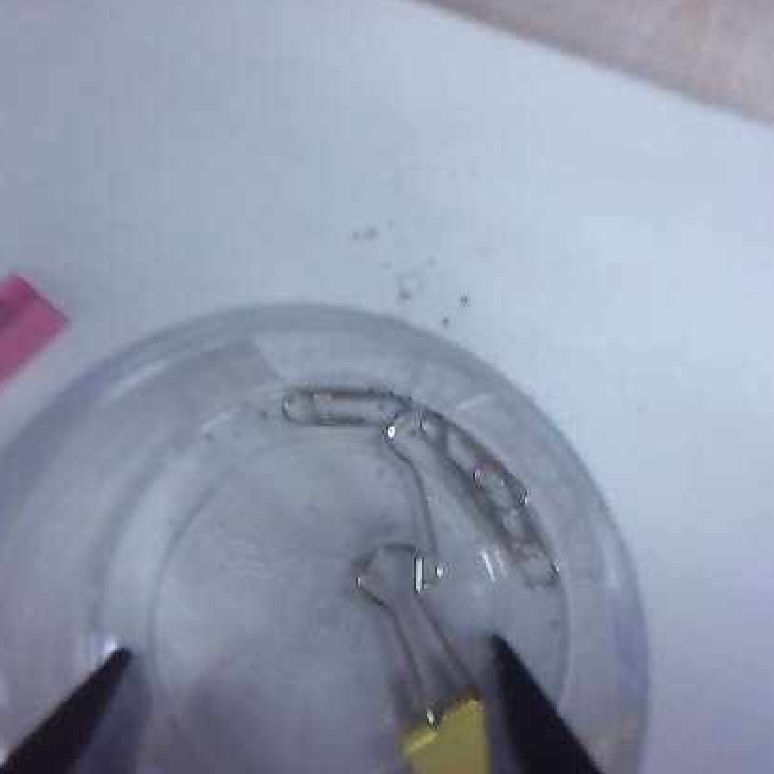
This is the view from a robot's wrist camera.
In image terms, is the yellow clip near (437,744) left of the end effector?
No.
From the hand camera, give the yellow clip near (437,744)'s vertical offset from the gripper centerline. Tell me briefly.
7.4 centimetres down.
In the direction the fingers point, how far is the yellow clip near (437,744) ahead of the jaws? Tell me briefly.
4.2 centimetres from the fingertips.
